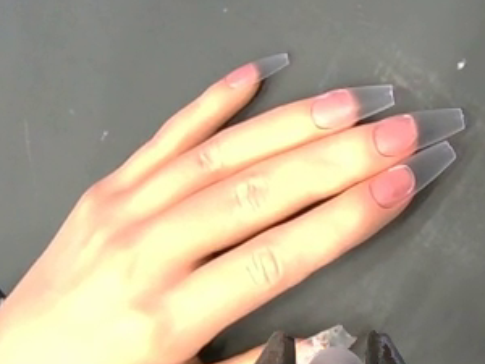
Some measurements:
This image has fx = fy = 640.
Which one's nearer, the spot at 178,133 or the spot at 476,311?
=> The spot at 476,311
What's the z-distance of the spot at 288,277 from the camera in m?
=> 0.174m
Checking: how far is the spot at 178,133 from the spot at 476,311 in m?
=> 0.105m
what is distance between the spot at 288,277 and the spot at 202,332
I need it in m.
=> 0.033m
